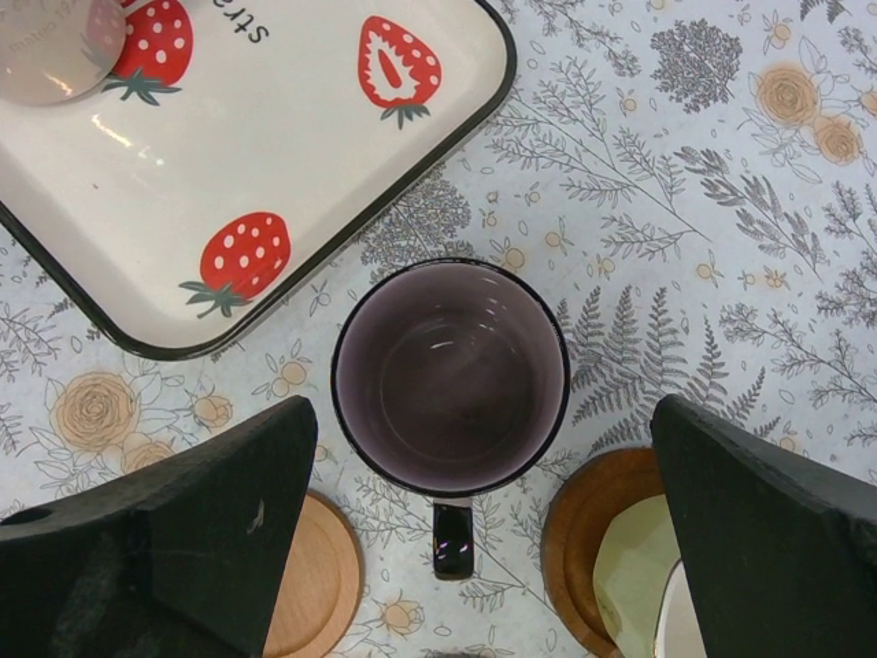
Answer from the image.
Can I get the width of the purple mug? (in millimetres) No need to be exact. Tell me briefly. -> Around 86 mm, I'd say.
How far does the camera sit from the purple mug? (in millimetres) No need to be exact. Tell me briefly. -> Approximately 306 mm.
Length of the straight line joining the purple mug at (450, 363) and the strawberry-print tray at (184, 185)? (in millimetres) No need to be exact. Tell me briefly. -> roughly 171 mm
